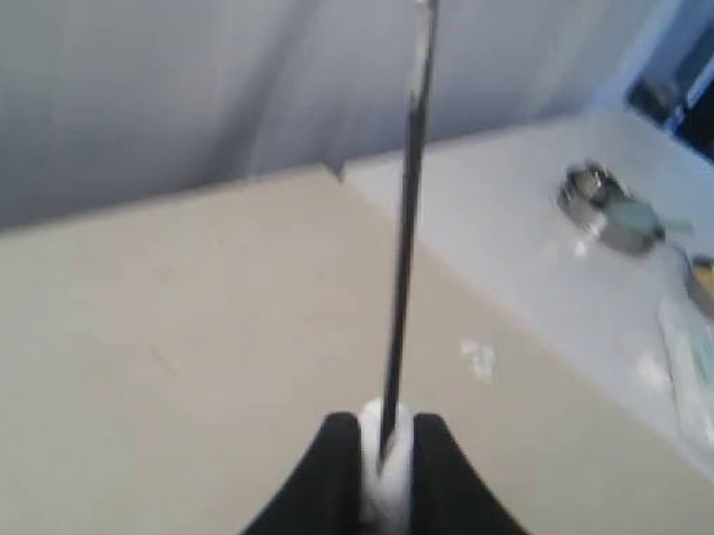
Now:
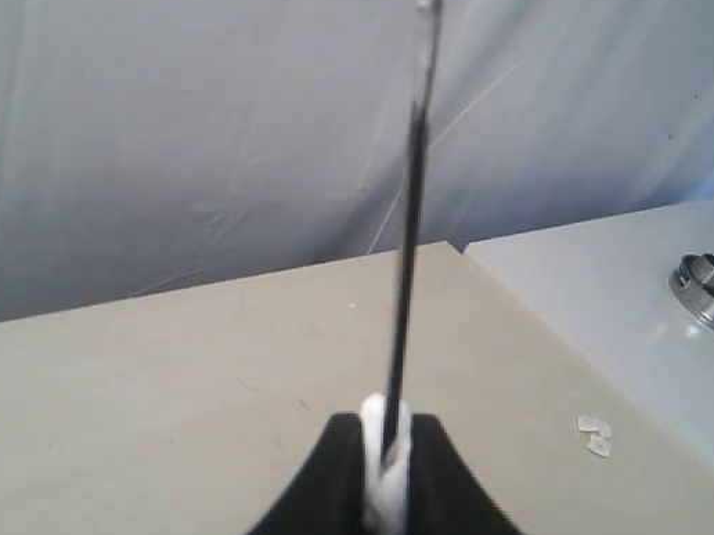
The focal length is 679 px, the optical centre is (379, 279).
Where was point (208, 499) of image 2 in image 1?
[36, 457]
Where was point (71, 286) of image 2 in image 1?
out of view
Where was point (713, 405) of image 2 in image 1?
[598, 315]
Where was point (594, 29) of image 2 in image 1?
out of view
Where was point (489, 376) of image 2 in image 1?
[367, 306]
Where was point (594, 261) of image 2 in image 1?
[483, 187]
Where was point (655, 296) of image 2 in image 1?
[544, 217]
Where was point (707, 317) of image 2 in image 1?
[595, 232]
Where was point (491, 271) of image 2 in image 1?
[374, 202]
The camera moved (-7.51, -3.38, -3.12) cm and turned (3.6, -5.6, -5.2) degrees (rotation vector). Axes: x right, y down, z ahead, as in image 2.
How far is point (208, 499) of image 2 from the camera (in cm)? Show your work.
Match in image 1: (36, 457)
Lens distortion: small
Without the rotation = (36, 457) rotated by (-3.6, 5.6, 5.2) degrees = (95, 466)
Parallax in x = 95 − 208 = -113 px
Pixels from centre = 95 − 379 = -284 px
Depth = (focal length × move right − pixels from centre × move ahead) ÷ parallax = (679 × (-7.51) − (-284) × (-3.12)) ÷ (-113) = (-5099.29 − 886.08) ÷ (-113) = -5985.37 ÷ (-113) = 53.0 cm
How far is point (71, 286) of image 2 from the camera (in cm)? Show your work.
Match in image 1: out of view, so can't triangulate
Depth ≈ 79.6 cm
